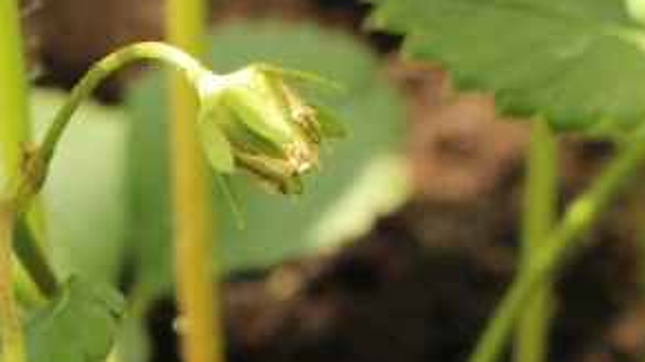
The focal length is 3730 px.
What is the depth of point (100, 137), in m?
0.448
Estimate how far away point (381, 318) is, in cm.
46.1
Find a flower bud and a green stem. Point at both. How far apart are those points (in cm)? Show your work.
Flower bud: pixel (263, 126), depth ≈ 28.2 cm
Green stem: pixel (491, 358), depth ≈ 37.6 cm
Difference across the image ≈ 3.4 cm
Depth difference = 37.6 − 28.2 = 9.4 cm
Straight-line distance = √(difference across the image² + depth difference²) = √(3.4² + 9.4²) = 10.0 cm
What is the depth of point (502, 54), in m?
0.354
